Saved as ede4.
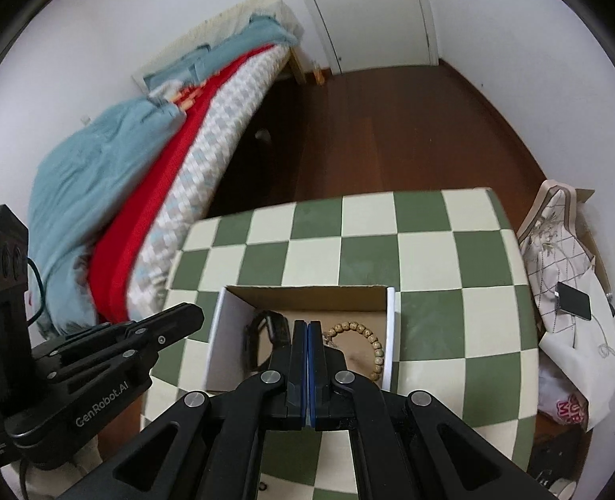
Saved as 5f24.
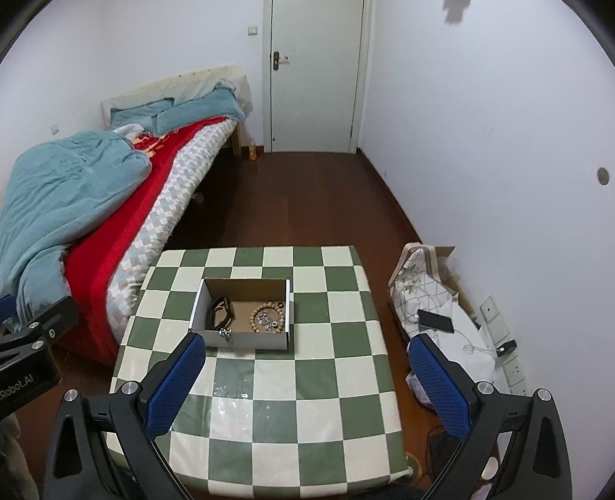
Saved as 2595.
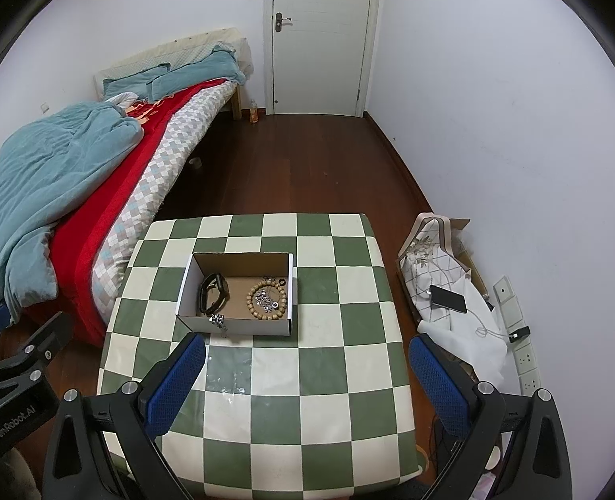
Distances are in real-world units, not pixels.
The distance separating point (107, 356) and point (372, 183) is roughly 1498 mm.
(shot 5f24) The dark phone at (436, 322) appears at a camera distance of 766 mm.
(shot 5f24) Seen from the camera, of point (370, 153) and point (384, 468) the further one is point (370, 153).
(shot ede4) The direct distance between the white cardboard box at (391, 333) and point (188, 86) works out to 2020 mm.
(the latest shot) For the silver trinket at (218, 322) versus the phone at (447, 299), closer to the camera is the silver trinket.
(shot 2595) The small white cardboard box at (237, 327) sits 358 mm from the camera.
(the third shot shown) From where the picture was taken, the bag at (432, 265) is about 804 mm away.
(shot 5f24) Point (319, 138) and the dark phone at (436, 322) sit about 2084 mm from each other.
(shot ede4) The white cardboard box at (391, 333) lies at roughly 184 mm from the camera.
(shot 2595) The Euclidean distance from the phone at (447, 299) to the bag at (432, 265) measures 143 mm.
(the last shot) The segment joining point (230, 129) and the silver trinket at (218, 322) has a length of 2015 mm.
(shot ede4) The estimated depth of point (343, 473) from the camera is 179 mm.
